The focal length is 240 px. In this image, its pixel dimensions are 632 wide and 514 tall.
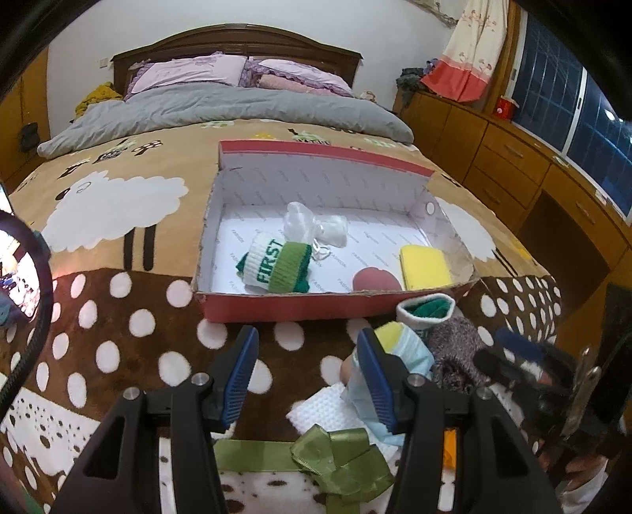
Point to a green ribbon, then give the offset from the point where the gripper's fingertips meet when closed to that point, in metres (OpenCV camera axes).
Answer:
(336, 455), offset (0.019, 0.081, -0.012)

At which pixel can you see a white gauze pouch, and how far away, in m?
(312,225), 0.253 m

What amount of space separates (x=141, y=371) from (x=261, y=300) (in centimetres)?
11.6

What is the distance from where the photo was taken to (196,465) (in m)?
0.041

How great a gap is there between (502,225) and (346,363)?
0.664 m

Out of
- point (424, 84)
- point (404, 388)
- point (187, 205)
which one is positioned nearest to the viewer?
point (404, 388)

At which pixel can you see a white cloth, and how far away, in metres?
[328, 411], 0.146 metres

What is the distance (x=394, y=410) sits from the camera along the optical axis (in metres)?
0.063

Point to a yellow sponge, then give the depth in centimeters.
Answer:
[425, 265], 25.0 centimeters

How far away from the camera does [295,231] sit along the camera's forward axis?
25.2 cm

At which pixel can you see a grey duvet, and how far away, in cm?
(237, 107), 69.7 cm

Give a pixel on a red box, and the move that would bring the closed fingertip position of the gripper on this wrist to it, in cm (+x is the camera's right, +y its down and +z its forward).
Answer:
(277, 310), offset (-2.2, -0.3, 5.7)

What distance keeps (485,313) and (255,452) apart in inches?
11.82

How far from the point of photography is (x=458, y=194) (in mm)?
552

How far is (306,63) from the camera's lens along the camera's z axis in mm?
1441

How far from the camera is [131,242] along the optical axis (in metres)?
0.221

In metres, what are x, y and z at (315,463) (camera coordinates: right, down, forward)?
(0.006, 0.120, 0.116)

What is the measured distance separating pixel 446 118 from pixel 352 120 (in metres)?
1.106

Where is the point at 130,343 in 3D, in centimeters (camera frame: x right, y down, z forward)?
(-14.7, 6.1, 15.8)

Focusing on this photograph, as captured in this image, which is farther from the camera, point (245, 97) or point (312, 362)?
point (245, 97)

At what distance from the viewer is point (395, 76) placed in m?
1.603

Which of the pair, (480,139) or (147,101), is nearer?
(147,101)

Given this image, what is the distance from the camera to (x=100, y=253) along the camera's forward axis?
0.664ft
